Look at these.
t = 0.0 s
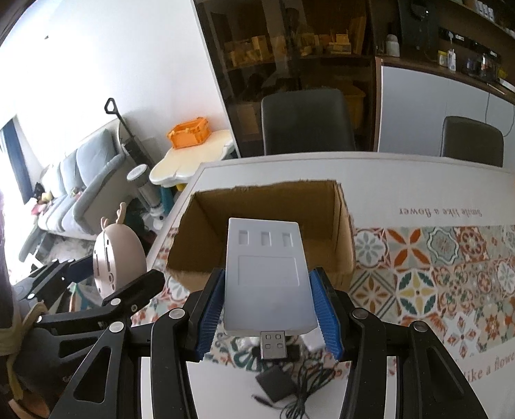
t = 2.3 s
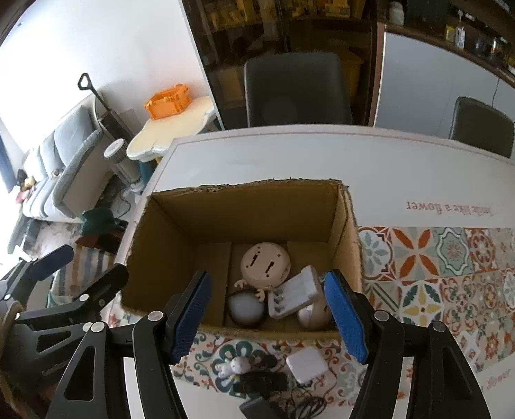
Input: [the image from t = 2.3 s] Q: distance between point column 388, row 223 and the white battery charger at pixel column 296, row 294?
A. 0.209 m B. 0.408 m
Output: A.
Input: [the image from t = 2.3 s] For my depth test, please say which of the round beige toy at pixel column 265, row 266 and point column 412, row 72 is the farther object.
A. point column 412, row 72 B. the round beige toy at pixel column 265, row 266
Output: A.
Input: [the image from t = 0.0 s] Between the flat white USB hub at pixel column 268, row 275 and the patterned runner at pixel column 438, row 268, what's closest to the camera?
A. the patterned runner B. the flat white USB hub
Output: B.
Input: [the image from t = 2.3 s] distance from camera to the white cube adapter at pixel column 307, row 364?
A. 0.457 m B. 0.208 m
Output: B.
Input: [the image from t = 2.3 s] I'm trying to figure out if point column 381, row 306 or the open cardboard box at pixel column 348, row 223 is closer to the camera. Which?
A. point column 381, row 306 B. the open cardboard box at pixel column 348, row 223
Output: B.
